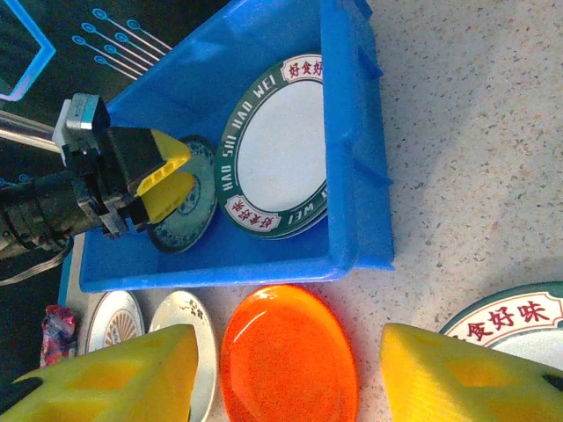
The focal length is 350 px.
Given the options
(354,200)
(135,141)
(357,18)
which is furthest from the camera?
(135,141)

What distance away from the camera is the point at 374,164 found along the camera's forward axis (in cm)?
24.4

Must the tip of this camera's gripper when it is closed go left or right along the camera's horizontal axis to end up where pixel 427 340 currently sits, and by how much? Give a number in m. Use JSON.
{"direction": "right", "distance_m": 0.032}

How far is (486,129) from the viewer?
0.774 feet

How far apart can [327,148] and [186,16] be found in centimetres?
39.0

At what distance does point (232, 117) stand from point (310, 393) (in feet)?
0.936

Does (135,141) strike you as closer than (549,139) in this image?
No

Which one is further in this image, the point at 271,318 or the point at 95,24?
the point at 95,24

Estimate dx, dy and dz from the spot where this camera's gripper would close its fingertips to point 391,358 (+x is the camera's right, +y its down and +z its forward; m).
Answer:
(0.026, 0.001, -0.008)

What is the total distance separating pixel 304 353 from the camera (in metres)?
0.294

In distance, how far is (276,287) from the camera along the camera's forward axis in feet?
1.001

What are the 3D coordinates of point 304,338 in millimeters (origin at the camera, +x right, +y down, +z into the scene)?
(19, 107, 296)

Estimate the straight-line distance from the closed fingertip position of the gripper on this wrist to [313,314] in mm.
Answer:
200

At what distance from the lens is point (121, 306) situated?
0.508 meters

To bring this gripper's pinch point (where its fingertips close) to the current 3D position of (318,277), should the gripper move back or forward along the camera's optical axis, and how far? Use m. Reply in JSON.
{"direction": "forward", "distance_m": 0.095}

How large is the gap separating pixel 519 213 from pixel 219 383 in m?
0.293

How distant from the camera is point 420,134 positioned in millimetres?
266

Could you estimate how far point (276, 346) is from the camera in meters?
0.315

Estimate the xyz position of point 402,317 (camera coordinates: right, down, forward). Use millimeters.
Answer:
(87, 75, 250)

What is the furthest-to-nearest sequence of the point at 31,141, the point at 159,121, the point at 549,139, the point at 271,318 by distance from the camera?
the point at 31,141 → the point at 159,121 → the point at 271,318 → the point at 549,139

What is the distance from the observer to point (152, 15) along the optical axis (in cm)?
46.7

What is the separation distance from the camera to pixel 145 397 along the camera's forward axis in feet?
0.204

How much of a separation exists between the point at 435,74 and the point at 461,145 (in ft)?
0.213

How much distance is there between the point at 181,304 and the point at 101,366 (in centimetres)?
35.6

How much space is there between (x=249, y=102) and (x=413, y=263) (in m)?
0.237

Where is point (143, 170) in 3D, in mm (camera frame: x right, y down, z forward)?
(-113, -35, 278)

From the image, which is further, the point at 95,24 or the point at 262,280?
the point at 95,24
